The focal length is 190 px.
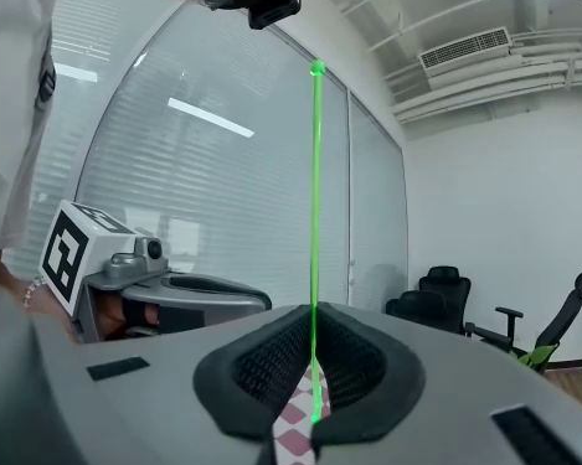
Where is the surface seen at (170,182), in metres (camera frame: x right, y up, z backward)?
(-0.340, 0.130, -0.476)

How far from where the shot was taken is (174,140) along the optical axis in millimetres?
473

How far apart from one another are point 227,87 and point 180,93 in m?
0.180

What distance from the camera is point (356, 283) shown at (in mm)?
1000

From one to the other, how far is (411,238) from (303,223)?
143.4cm

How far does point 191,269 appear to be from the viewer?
51.3cm

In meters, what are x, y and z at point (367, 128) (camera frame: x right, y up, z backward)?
(0.570, 0.788, -1.197)

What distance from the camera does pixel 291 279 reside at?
73.1cm

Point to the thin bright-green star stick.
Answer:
(317, 207)

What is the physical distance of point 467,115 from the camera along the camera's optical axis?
1.275 m

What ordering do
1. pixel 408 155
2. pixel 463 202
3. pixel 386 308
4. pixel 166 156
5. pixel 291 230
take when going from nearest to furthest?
pixel 166 156
pixel 291 230
pixel 386 308
pixel 463 202
pixel 408 155

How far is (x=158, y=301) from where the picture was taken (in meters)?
0.112

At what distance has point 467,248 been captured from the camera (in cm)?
133.4

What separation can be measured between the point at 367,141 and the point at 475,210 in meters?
1.319

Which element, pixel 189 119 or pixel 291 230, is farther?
pixel 291 230

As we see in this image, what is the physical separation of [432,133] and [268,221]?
225.5 centimetres

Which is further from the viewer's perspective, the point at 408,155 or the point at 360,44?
the point at 408,155

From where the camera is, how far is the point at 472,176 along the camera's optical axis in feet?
4.258
